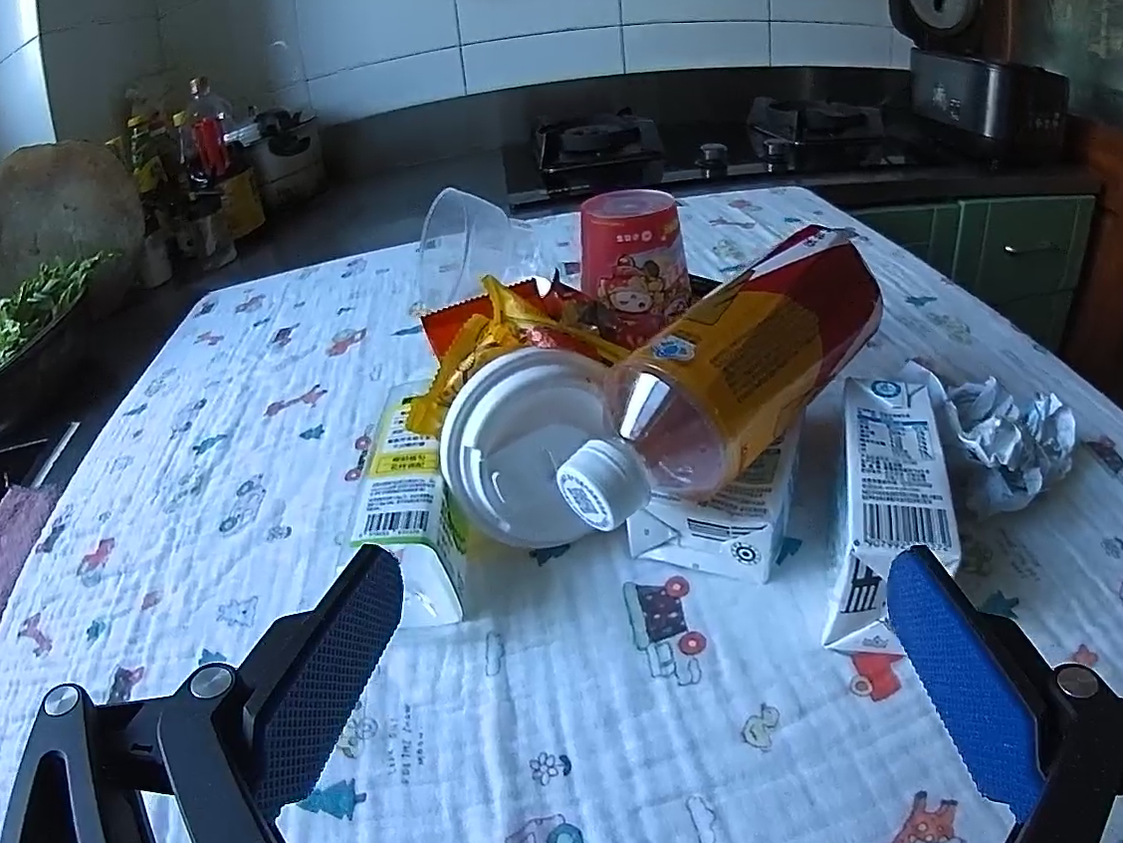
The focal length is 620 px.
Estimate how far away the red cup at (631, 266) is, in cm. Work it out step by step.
Real span ≈ 6.1 cm
Opposite edges: (580, 275), (684, 258)
Span in the image = √((684 − 580)² + (275 − 258)²) = 105 px
Depth = focal length × real span ÷ span in the image = 620 × 6.1 ÷ 105 = 36.0 cm
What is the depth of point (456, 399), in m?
0.25
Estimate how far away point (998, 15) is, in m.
1.08
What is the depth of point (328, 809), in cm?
16.8
